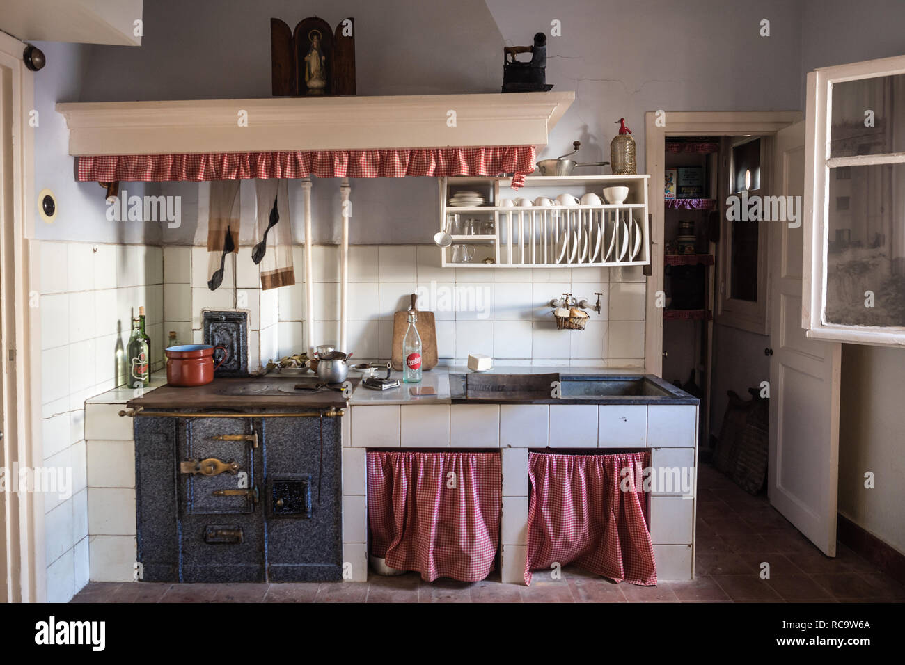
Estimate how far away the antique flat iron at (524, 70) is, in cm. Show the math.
Edges: (539, 31), (539, 92)
Real size across the line of sight ~ 27.8 cm
Size in pixels = 92 - 31 = 61 px
Focal length ~ 660 px
Distance from the camera = focal length * real size / size in pixels = 660 * 27.8 / 61 = 300.8 cm
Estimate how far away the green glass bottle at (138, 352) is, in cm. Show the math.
Edges: (136, 318), (139, 388)
Real size across the line of sight ~ 34.1 cm
Size in pixels = sqrt((139 - 136)**2 + (388 - 318)**2) = 70 px
Distance from the camera = focal length * real size / size in pixels = 660 * 34.1 / 70 = 321.5 cm
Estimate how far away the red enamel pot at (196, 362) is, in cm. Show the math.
Edges: (165, 354), (227, 354)
Real size across the line of sight ~ 29.5 cm
Size in pixels = 227 - 165 = 62 px
Distance from the camera = focal length * real size / size in pixels = 660 * 29.5 / 62 = 314.0 cm
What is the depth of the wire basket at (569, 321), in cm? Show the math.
Edges: (554, 317), (589, 318)
Real size across the line of sight ~ 18.3 cm
Size in pixels = sqrt((589 - 554)**2 + (318 - 317)**2) = 35 px
Distance from the camera = focal length * real size / size in pixels = 660 * 18.3 / 35 = 345.1 cm
